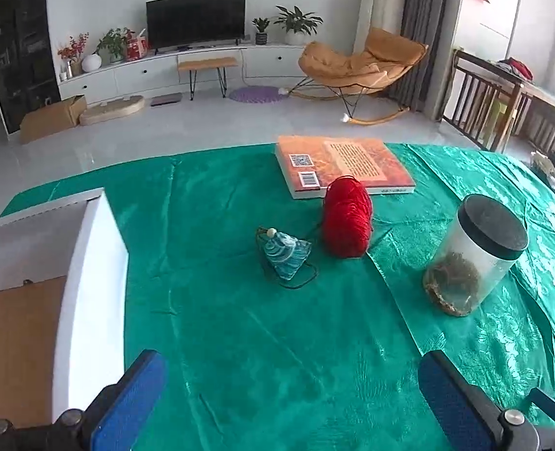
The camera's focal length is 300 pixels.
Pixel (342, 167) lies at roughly 47 cm from the camera.
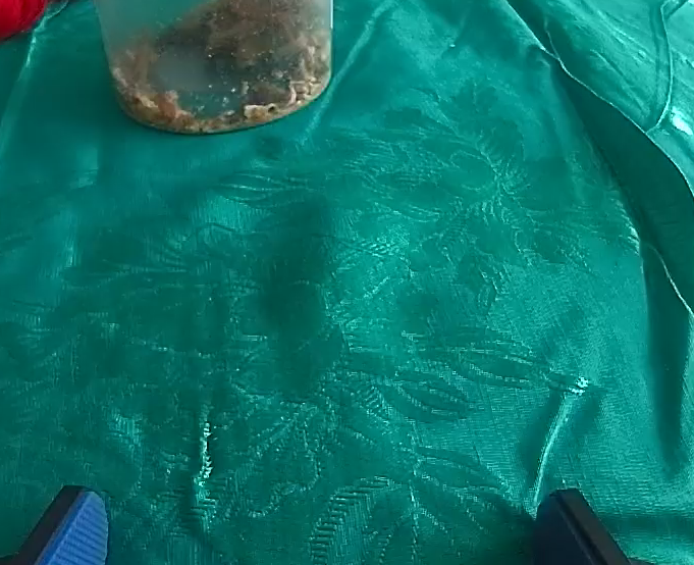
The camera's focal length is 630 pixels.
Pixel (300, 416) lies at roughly 13 cm from the camera.
